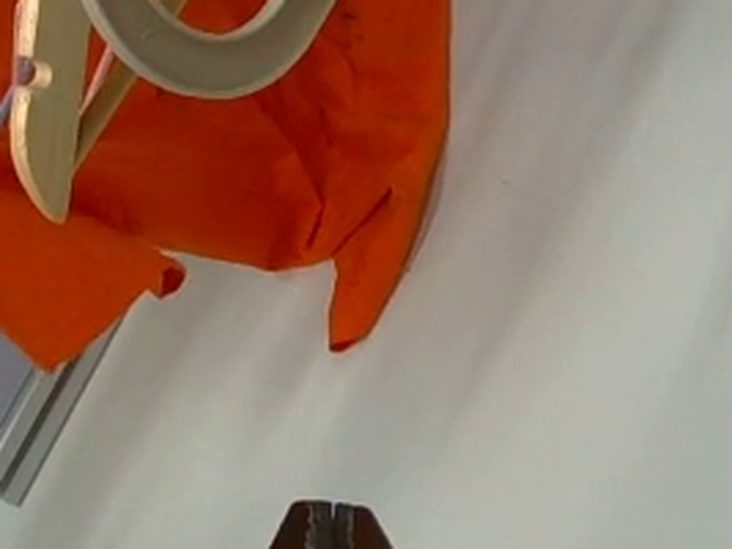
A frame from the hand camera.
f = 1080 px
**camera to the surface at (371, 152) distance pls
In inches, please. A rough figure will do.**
approx. 29 inches

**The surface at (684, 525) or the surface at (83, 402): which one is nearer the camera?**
the surface at (684, 525)

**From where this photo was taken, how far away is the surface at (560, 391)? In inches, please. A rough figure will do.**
approx. 22 inches

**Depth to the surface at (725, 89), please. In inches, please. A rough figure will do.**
approx. 24 inches

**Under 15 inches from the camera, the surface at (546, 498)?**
no

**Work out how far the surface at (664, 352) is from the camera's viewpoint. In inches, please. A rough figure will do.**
approx. 21 inches

